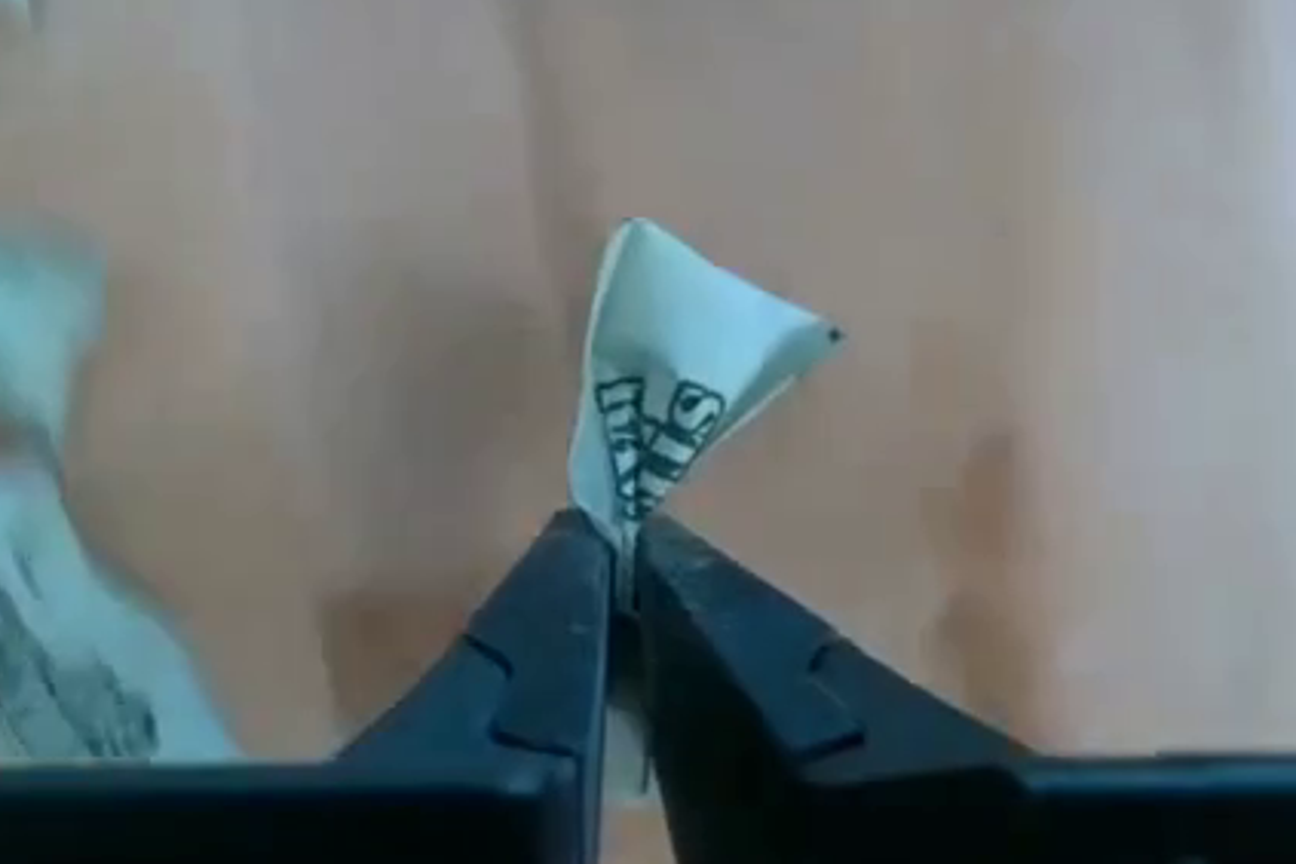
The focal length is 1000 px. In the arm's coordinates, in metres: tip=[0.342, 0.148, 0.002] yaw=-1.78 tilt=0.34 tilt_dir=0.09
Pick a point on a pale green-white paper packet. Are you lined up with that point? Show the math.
Pale green-white paper packet: at (706, 344)
Spot straight below the gripper: (627, 528)
Error right in the picture ≈ 0.008 m
Error up in the picture ≈ 0.023 m
Picture right, in the arm's axes = (cos(yaw), sin(yaw)) = (cos(-1.78), sin(-1.78)) = (-0.208, -0.978)
Picture up, in the arm's axes = (-sin(yaw), cos(yaw)) = (0.978, -0.208)
Move = error right × picture right + error up × picture up = 0.008 × (-0.208, -0.978) + 0.023 × (0.978, -0.208) = (0.021, -0.013) m
New position = tip + move = (0.342, 0.148) + (0.021, -0.013) = (0.363, 0.135) m
Distance to move = √(0.021² + (-0.013)²) = 0.025 m
Lined up (within 0.02 m)? 0.025 ≥ 0.02, so no
